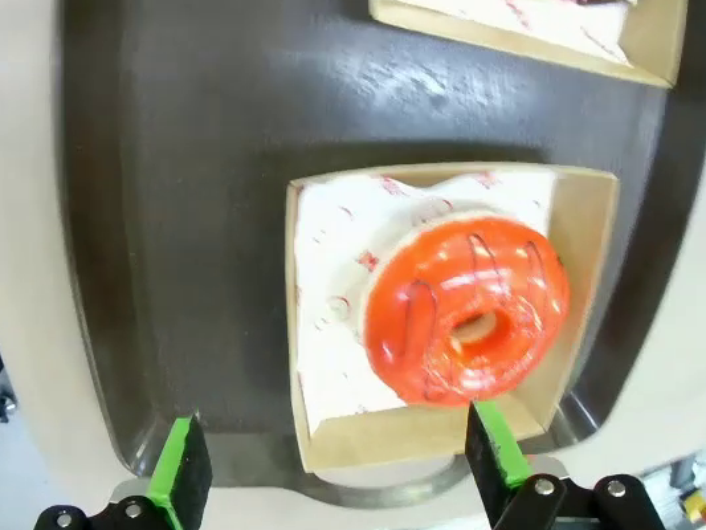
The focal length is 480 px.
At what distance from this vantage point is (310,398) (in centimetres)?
21.8

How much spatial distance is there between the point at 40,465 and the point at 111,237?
160.4 centimetres

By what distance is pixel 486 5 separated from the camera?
0.162 meters

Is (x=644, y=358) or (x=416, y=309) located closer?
(x=416, y=309)

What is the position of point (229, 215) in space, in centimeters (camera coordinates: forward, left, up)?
(19.1, 5.0, 2.0)

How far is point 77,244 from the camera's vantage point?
0.538ft

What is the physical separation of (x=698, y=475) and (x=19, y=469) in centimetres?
192.4

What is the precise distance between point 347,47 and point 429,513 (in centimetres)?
30.7

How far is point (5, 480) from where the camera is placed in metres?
1.281

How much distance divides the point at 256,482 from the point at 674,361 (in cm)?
30.2

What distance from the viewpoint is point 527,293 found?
0.185 metres

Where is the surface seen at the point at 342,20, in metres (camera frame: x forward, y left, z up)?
(0.164, 0.004, 0.092)

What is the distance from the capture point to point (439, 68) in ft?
0.583

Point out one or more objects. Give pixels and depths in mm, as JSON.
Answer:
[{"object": "red-glazed donut", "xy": [466, 310], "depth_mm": 181}, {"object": "cardboard box", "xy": [326, 427], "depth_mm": 227}]

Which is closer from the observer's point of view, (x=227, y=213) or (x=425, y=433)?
(x=227, y=213)

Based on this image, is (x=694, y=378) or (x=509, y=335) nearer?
(x=509, y=335)

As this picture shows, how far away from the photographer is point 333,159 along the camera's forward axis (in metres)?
0.188

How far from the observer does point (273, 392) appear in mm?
237
